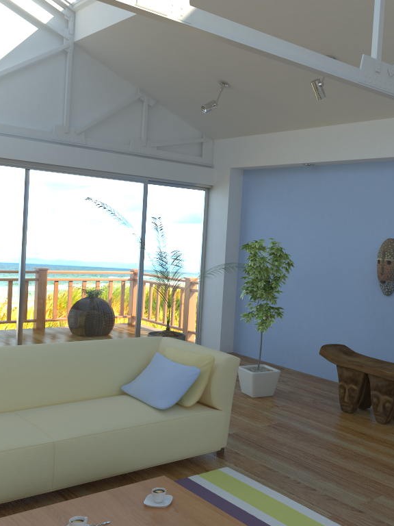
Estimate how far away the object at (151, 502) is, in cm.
269.2
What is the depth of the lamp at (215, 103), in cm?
586.3
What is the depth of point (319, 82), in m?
4.80
